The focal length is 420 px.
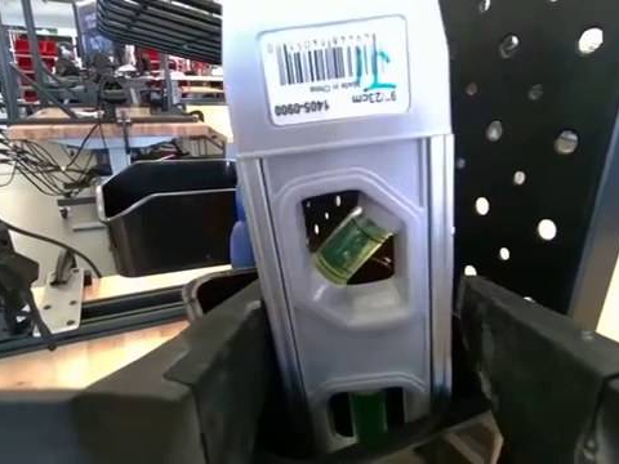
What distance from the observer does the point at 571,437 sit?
64mm

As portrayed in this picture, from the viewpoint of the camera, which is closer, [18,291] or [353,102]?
[353,102]

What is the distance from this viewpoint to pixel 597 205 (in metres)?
0.102

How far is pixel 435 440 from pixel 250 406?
0.045 meters

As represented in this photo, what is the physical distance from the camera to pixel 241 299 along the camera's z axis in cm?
9.0

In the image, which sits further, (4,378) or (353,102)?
(4,378)

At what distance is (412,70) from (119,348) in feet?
1.781

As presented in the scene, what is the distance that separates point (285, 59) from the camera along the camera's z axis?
0.071 meters

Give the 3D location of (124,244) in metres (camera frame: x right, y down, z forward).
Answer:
(-0.105, 0.007, 0.241)

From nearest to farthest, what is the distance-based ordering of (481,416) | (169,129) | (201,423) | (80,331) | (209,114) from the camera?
(201,423), (481,416), (80,331), (169,129), (209,114)

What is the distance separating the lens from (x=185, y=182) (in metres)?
0.329

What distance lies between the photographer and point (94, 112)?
1.940 metres

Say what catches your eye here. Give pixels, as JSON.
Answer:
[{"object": "silver spirit level", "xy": [346, 193]}]

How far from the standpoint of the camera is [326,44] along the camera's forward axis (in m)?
0.070

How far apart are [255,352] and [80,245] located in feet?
9.234

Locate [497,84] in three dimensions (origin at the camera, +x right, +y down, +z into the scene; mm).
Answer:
(58, -45, 125)

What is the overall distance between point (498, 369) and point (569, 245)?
1.80 inches

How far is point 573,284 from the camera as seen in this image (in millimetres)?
109
